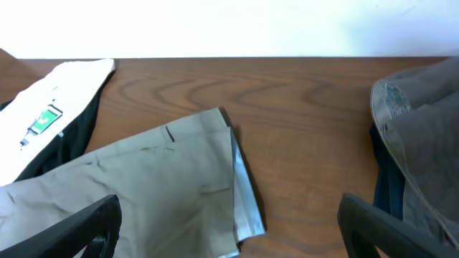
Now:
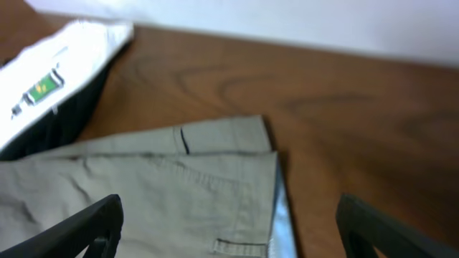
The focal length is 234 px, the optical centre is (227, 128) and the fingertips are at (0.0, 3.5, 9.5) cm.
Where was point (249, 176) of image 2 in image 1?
[215, 144]
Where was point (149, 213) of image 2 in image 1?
[153, 185]
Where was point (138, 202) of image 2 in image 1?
[144, 180]
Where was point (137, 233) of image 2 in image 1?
[147, 198]
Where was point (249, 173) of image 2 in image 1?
[215, 142]
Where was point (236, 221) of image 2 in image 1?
[211, 173]
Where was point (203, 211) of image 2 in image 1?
[189, 173]
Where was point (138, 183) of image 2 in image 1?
[142, 168]
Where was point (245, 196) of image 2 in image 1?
[214, 157]
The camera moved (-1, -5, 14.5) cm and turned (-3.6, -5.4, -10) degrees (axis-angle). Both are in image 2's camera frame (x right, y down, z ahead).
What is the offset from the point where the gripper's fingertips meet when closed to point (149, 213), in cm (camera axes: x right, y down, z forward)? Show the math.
Same point in image 1: (153, 185)
Lens distortion: small
Without the rotation = (153, 185) rotated by (3.6, 5.4, 10) degrees = (170, 157)
Parallax in y = 157 − 213 = -56 px
Pixels from centre = 157 − 128 = 29 px
Depth = (focal length × move down − pixels from centre × move ahead) / parallax = (234 × (-5) − 29 × 14.5) / (-56) = (-1170 − 420.5) / (-56) = -1590.5 / (-56) = 28.4 cm
Right of the camera = (x − centre x) × depth / focal length = (149 − 227) × 28.4 / 234 = -9.5 cm
Down from the camera = (y − centre y) × depth / focal length = (213 − 128) × 28.4 / 234 = 10.3 cm
From the fingertips = (right, down, depth) − fingertips = (-9.5, 10.3, 28.4) − (0.0, 3.5, 9.5) = (-9.5, 6.8, 18.9) cm
Is that point where the fingertips would close? no
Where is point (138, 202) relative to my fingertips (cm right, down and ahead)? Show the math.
Same point in image 1: (144, 180)
Lens distortion: small
Without the rotation = (144, 180) rotated by (3.6, 5.4, 10) degrees = (163, 151)
Parallax in y = 151 − 202 = -51 px
Pixels from centre = 151 − 128 = 23 px
Depth = (focal length × move down − pixels from centre × move ahead) / parallax = (234 × (-5) − 23 × 14.5) / (-51) = (-1170 − 333.5) / (-51) = -1503.5 / (-51) = 29.5 cm
Right of the camera ≈ -11.3 cm
Down from the camera ≈ 9.4 cm
From the fingertips = (right, down, depth) − fingertips = (-11.3, 9.4, 29.5) − (0.0, 3.5, 9.5) = (-11.3, 5.9, 20.0) cm
Is that point where the fingertips would close? no
